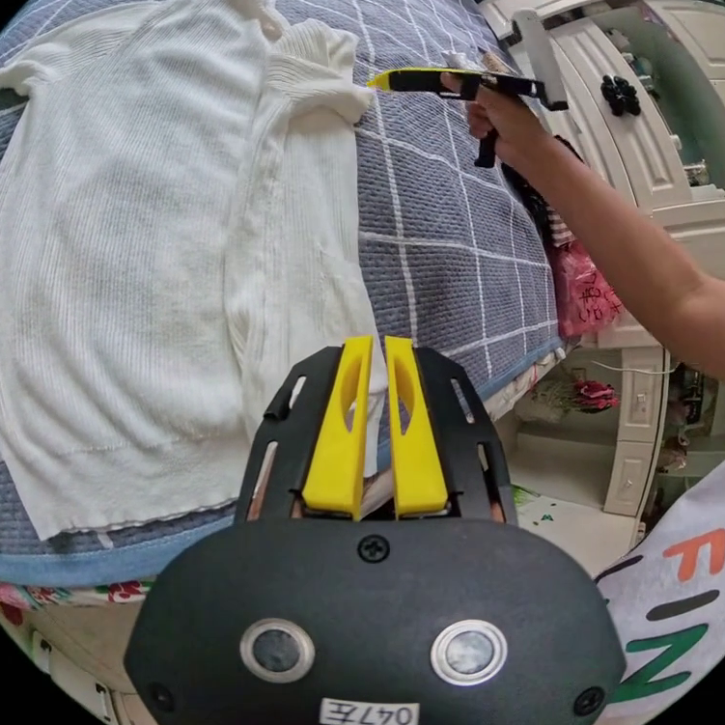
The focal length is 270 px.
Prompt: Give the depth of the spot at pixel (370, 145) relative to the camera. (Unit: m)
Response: 0.290m

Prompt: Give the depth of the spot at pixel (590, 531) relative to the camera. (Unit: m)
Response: 0.856m

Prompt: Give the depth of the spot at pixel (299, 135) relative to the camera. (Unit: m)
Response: 0.231m

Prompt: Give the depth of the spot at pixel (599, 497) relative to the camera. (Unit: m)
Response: 1.003m

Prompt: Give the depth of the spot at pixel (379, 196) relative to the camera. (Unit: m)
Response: 0.302m

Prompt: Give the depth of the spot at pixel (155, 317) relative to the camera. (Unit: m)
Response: 0.167m

